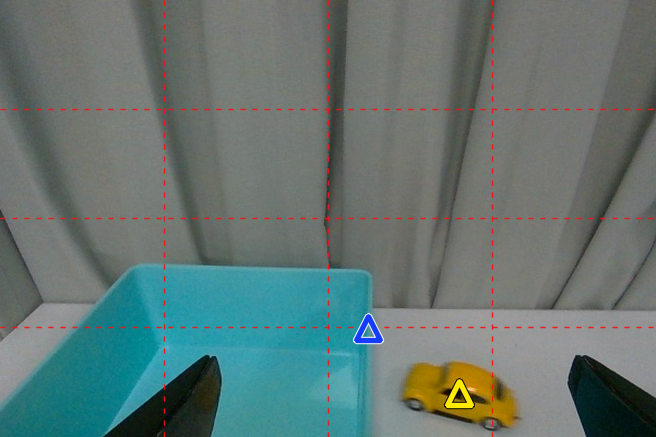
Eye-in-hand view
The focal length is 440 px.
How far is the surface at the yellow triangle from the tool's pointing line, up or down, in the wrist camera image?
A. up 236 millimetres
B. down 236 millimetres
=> B
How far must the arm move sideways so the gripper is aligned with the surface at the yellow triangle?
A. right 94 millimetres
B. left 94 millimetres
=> A
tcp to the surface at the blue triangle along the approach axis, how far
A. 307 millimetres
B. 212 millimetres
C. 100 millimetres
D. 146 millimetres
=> B
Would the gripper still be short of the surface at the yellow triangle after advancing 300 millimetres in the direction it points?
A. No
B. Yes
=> A
